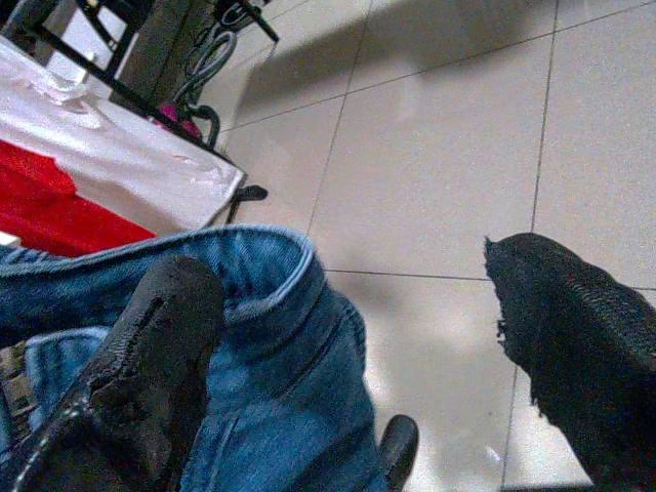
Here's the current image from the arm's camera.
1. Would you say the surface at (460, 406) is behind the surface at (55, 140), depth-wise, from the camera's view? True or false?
false
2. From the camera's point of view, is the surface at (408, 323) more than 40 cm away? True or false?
true
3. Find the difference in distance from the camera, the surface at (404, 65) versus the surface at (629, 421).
It's 100.9 cm deeper.
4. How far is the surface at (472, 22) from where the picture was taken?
The surface at (472, 22) sits about 98.0 cm away.
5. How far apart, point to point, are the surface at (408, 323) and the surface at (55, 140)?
It comes to 94.1 cm.
